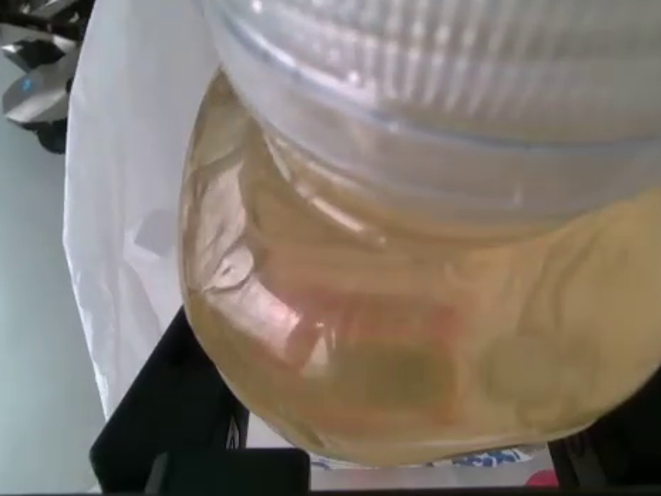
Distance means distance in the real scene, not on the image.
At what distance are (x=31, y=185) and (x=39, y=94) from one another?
1.268ft

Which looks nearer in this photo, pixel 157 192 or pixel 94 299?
pixel 94 299

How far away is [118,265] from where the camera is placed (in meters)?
0.169

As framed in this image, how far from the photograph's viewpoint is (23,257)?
153.6 cm

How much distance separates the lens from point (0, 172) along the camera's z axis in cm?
177.2

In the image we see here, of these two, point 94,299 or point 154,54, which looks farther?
point 154,54

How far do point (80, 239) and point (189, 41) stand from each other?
0.110 m

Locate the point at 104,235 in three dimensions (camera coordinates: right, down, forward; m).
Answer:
(-0.082, -0.005, 0.170)

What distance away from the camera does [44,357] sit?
1.277m

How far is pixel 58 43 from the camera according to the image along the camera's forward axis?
5.162 feet

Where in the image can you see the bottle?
(434, 266)

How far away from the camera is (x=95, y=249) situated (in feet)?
0.541

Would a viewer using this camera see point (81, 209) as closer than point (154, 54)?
Yes

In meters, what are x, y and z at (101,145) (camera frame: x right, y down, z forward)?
(-0.089, -0.040, 0.183)

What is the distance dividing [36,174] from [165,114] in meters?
1.815

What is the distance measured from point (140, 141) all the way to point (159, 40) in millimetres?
50

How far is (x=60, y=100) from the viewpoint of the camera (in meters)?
1.455

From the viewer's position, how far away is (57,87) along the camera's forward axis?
143.6 centimetres
